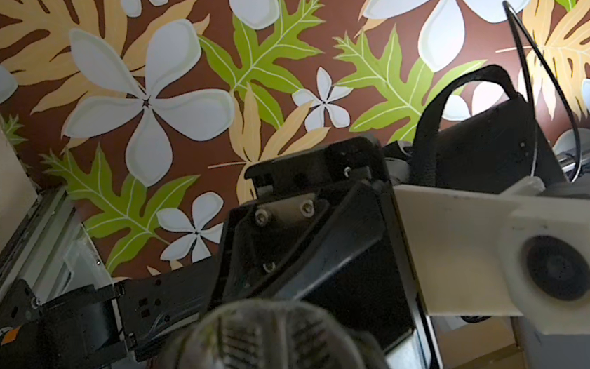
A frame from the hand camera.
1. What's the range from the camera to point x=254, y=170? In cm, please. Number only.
22.4
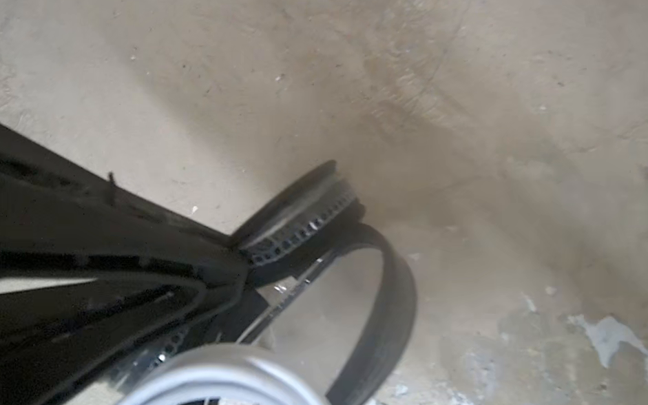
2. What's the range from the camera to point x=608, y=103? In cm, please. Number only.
19.6
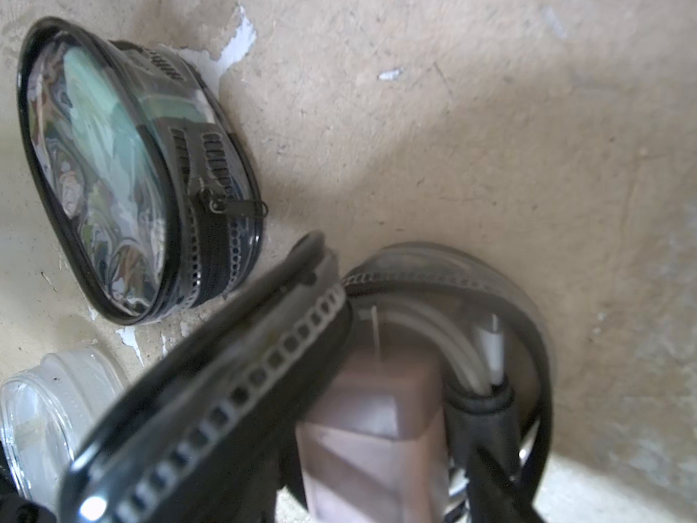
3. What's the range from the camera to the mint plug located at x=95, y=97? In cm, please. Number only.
12.4
